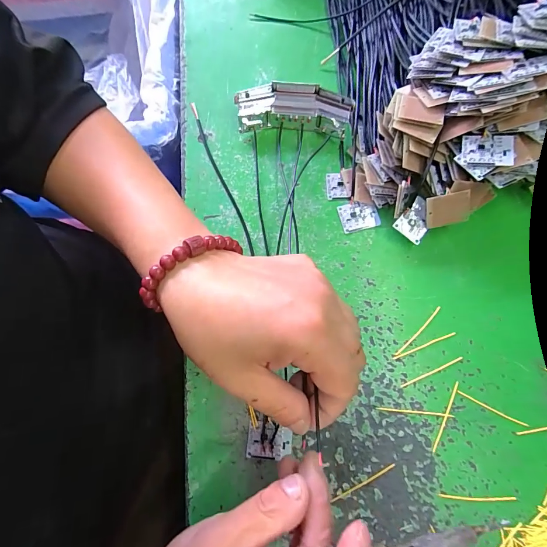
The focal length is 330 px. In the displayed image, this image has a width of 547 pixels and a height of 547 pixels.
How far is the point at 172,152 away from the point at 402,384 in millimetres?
302

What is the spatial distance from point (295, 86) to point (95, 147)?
0.564 ft

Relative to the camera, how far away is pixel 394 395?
0.251m

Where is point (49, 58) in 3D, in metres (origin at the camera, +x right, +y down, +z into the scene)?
(-0.142, -0.137, 0.213)

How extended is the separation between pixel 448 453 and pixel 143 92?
427 millimetres

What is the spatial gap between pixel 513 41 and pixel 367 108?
10.7 cm

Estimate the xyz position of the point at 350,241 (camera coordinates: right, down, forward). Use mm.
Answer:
(65, -27, 279)

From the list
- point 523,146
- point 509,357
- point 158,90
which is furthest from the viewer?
point 158,90

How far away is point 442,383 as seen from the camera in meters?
0.251

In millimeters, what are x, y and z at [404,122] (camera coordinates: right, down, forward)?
(98, -113, 248)

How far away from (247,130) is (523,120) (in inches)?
8.35

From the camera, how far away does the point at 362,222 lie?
11.10 inches

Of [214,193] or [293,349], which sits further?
[214,193]

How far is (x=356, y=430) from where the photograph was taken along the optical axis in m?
0.247

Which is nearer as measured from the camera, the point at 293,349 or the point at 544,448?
the point at 293,349

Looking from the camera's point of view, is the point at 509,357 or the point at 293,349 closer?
the point at 293,349

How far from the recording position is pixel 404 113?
248 mm

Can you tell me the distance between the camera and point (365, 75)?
0.305 m

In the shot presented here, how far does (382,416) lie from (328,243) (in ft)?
0.459

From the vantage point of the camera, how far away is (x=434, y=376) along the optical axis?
0.253 m

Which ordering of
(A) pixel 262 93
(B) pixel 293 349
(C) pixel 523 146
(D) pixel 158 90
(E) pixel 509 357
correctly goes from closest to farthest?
(B) pixel 293 349 → (C) pixel 523 146 → (E) pixel 509 357 → (A) pixel 262 93 → (D) pixel 158 90

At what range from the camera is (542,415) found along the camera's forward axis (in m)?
0.245

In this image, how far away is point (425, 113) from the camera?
9.71 inches
